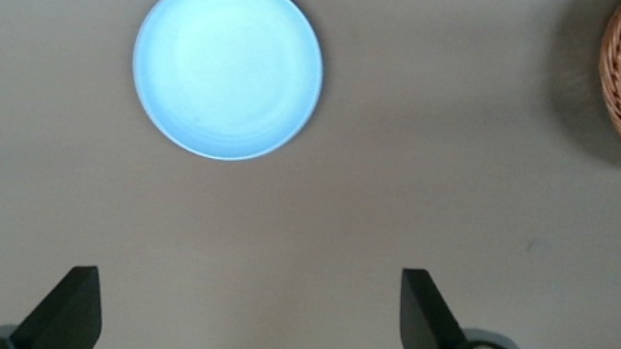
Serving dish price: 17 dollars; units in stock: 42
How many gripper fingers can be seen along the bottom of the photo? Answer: Two fingers
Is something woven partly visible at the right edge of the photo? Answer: Yes, part of a woven brown item shows at the right edge.
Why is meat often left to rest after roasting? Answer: Resting helps the meat keep its juices when it is cut.
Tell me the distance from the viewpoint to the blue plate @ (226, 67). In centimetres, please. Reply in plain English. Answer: The blue plate @ (226, 67) sits about 56.2 cm away.
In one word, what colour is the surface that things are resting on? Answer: Grey
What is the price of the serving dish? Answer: 17 dollars
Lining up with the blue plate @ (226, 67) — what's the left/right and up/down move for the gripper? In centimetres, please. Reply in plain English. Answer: Just 5.2 cm left and 6.9 cm up.
